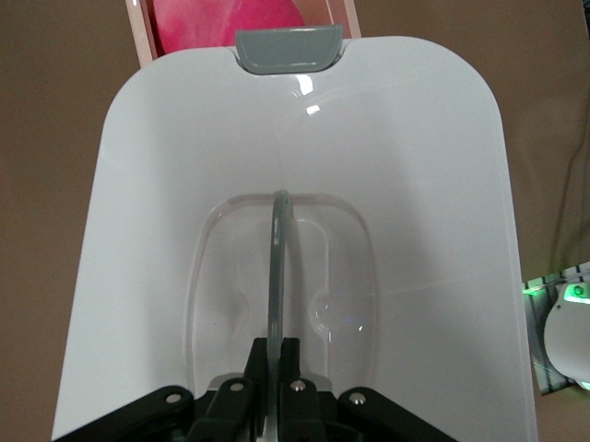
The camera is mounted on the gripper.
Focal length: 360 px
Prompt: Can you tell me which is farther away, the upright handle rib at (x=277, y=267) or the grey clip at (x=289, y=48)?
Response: The grey clip.

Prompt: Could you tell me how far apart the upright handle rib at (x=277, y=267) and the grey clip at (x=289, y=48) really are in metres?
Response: 0.121 m.

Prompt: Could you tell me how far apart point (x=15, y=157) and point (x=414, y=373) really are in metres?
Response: 0.502 m.

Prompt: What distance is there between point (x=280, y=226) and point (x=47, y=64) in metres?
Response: 0.457 m.

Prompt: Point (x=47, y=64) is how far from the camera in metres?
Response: 0.446 m.

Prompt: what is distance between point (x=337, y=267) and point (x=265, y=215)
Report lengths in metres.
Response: 0.047 m.

